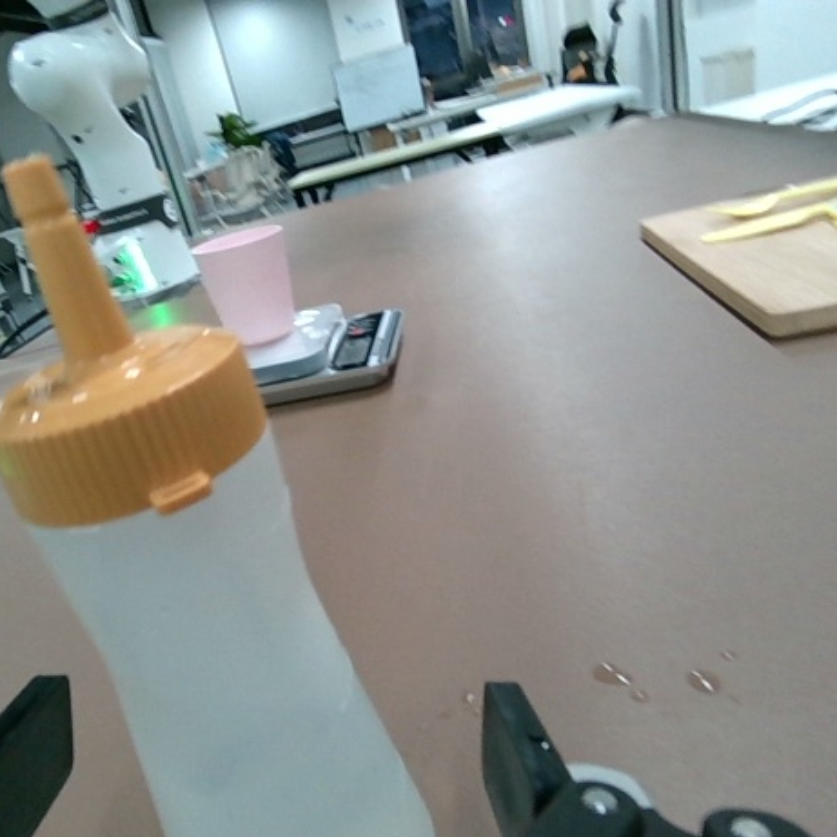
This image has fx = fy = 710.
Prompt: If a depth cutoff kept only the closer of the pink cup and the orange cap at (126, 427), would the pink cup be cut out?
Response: yes

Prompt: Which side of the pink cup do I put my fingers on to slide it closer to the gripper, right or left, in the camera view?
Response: left

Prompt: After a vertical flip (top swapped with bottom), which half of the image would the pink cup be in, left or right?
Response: left

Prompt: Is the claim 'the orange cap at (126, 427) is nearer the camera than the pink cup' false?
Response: no

